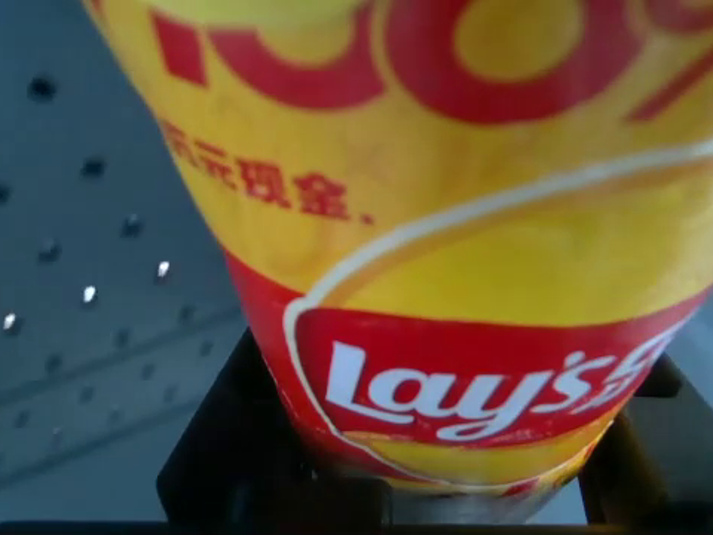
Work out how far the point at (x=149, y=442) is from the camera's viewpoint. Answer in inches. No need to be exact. 9 in
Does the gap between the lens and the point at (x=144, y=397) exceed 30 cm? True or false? false
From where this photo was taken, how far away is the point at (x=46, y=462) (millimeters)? 226 mm
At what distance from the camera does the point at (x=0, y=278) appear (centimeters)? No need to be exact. 16 cm
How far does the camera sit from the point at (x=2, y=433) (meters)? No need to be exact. 0.21 m
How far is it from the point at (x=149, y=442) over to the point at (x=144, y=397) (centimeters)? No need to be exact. 2 cm
